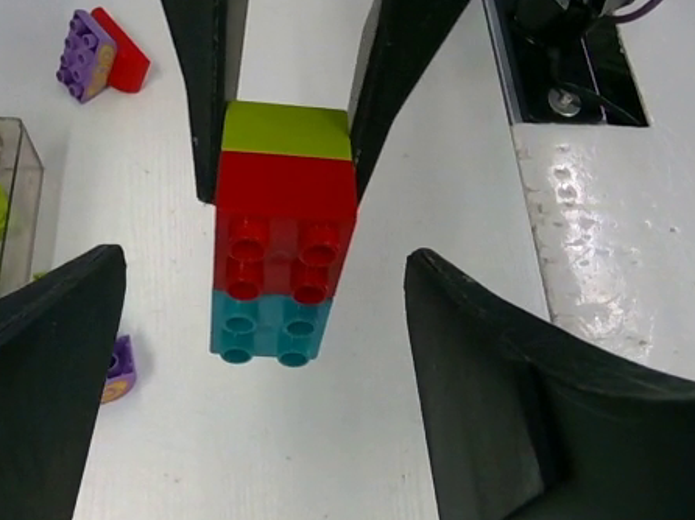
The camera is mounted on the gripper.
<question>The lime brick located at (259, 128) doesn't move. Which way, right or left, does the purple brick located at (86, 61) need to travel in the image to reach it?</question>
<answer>right</answer>
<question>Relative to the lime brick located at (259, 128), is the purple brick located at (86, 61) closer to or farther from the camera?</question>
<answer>farther</answer>
